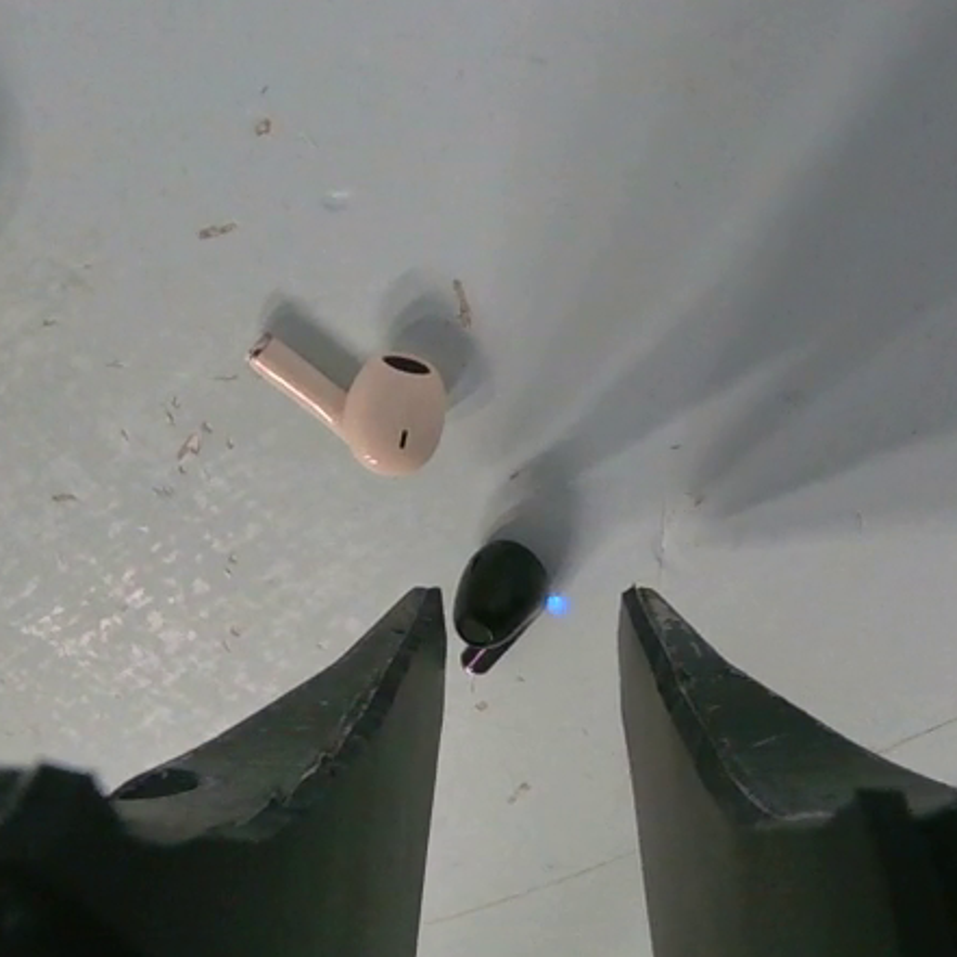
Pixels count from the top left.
Q: Looking through the camera, how would the loose black earbud @ x=500, y=591 have to move, left/right, up/down and forward/back, to end up at the cream earbud @ x=367, y=402? Give it in mm.
A: 19 millimetres to the left, 30 millimetres up and 19 millimetres back
Q: Does the loose black earbud @ x=500, y=591 come in narrower than 50 millimetres?
A: yes
